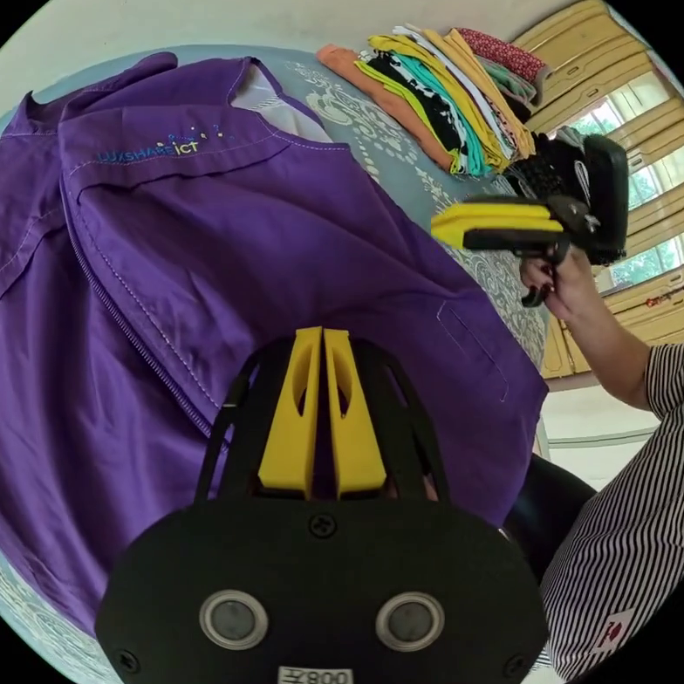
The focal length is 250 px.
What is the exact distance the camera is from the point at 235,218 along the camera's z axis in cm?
12.8

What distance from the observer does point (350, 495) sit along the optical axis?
61 mm

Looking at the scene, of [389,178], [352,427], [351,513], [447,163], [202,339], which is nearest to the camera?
[351,513]

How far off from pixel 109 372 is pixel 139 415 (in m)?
0.026

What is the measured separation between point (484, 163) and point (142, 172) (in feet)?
1.528

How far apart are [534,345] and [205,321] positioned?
50.6 centimetres

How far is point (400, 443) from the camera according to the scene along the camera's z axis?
0.072m

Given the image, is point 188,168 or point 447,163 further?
point 447,163

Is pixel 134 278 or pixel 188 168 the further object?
pixel 188 168

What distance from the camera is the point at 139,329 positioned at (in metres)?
0.088

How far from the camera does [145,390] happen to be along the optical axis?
3.63 inches

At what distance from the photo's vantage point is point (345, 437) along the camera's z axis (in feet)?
0.241

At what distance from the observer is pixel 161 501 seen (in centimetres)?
8.6

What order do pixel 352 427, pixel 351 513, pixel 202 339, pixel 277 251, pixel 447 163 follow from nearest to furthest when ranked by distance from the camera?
pixel 351 513 < pixel 352 427 < pixel 202 339 < pixel 277 251 < pixel 447 163

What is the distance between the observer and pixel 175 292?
95 mm

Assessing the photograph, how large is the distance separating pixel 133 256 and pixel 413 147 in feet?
1.499

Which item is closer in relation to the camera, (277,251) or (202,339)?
(202,339)

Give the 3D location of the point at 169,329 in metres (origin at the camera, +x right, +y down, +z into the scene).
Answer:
(-0.078, -0.006, 0.093)

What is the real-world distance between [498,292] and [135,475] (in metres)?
0.464

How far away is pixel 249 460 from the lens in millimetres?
63

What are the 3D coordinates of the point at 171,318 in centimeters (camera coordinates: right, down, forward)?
(-7.7, -1.0, 9.4)

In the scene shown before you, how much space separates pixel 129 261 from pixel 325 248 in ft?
0.377

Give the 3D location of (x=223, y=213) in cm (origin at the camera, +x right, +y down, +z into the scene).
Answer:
(-6.9, -7.7, 12.3)
